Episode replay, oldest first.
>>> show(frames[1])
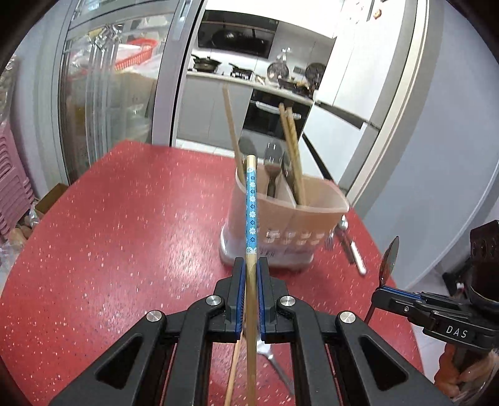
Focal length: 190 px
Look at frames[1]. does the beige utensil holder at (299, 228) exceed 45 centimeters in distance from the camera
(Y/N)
N

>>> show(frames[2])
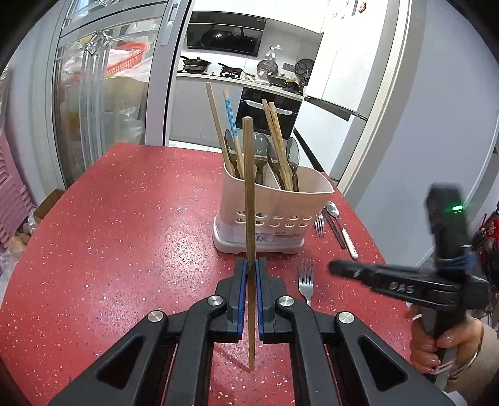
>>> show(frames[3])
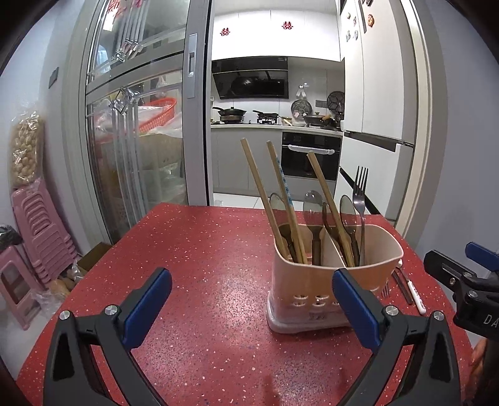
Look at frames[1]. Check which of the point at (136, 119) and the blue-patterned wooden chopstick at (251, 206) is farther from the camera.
the point at (136, 119)

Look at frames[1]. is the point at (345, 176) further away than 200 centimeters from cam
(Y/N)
N

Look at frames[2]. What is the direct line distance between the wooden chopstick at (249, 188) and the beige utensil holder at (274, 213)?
about 15.0 centimeters

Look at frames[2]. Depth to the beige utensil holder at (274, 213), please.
about 24.9 centimeters

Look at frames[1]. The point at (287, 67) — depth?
about 174.5 centimeters

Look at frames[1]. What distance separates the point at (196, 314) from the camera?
about 6.9 centimeters

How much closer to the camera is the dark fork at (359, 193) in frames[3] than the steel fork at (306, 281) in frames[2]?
4.8 centimeters

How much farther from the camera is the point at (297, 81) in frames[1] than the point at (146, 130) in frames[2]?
105.0 centimeters

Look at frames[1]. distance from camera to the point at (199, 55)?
about 167.3 centimeters

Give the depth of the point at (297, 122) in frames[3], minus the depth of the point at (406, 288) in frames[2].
195.9 centimeters

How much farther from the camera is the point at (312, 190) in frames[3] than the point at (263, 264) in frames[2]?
180.5 centimeters

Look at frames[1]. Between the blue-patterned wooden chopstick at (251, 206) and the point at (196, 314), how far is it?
about 8.3 centimeters

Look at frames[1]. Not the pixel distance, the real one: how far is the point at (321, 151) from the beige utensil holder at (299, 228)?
about 82.0 centimeters

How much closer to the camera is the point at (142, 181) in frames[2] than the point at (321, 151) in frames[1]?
53.8 centimeters

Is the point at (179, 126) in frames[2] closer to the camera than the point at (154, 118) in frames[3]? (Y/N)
N

